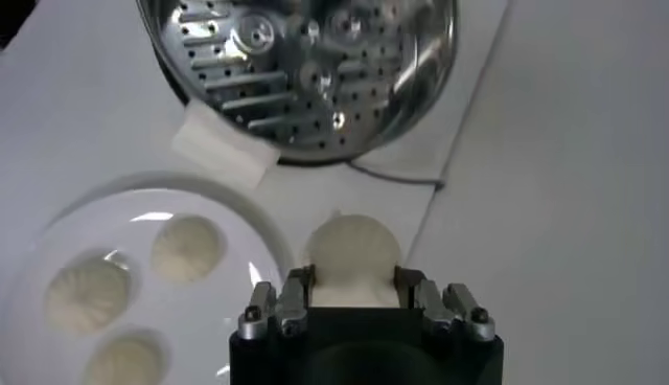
How far from the camera would you say point column 128, row 362 is?
=> approximately 16.1 inches
How far from the camera would you say point column 254, row 102 is?
=> approximately 13.8 inches
How far from the camera would you say point column 222, row 105 is?
=> approximately 13.4 inches
How far from the camera would you say point column 294, row 225 is?
=> approximately 19.9 inches
How far from the camera would you say point column 169, row 230 is?
=> approximately 17.4 inches
How far from the camera would you say point column 51, row 122 is?
=> approximately 16.3 inches
